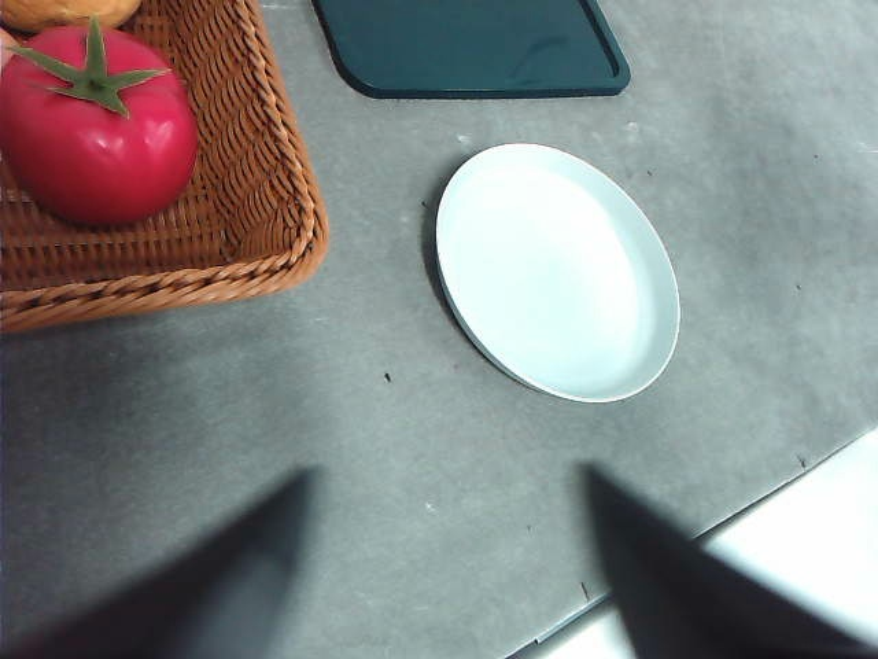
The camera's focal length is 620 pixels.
I'm trying to figure out which is closer to the gripper's fingertips, the glossy red tomato at x=99, y=165 or the white plate at x=559, y=282. Which is it?

The glossy red tomato

How far should the glossy red tomato at x=99, y=165 move left/right, up/down and forward/back, in the camera's frame, to reach where the wicker basket at x=242, y=234 is?

Right: 1.3 in, down: 0.6 in, forward: 2.8 in

